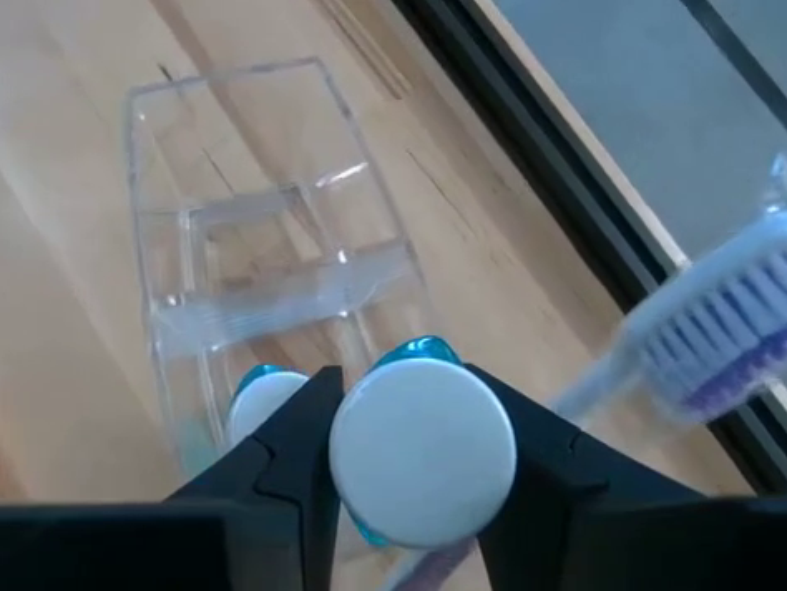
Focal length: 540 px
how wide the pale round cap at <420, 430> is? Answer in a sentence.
The pale round cap at <420, 430> is roughly 0.023 m across.
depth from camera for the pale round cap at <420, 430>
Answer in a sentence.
The distance from the camera to the pale round cap at <420, 430> is 0.066 m.
